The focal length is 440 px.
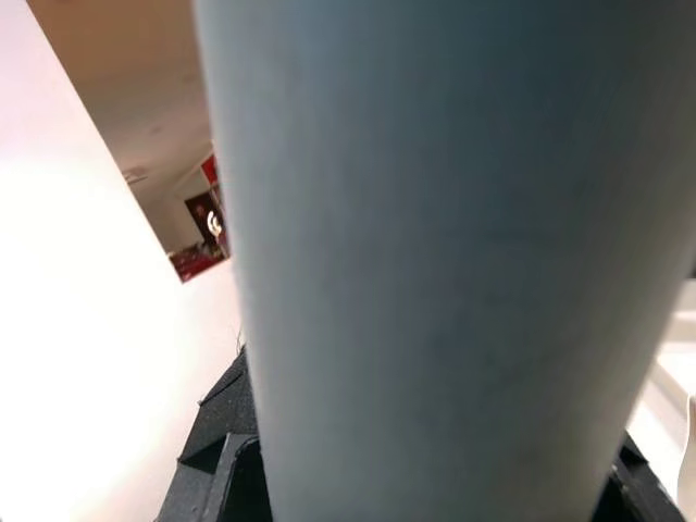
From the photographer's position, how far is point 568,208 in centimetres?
4.3

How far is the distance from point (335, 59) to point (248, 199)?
0.75 inches

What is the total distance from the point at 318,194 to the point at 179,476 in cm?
4.7

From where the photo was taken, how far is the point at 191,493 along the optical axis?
0.061m

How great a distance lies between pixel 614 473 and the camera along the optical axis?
64 mm

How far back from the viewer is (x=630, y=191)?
0.146 ft

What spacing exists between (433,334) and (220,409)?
1.61 inches

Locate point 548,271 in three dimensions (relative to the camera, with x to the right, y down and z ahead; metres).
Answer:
(0.021, 0.002, 0.045)

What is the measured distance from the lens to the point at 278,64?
4.4 centimetres

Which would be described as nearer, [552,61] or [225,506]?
[552,61]

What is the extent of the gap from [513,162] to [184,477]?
6.0cm

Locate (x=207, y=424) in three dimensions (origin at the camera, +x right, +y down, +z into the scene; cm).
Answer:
(-2.2, 2.7, 6.9)

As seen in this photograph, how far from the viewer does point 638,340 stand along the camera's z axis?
0.185 ft

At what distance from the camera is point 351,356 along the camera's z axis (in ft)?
0.167

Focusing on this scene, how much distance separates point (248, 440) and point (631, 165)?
0.197 ft

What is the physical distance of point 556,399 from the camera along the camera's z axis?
0.172 ft

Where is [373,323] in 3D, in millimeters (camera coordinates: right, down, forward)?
(3, 8, 48)

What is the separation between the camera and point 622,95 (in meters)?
0.041
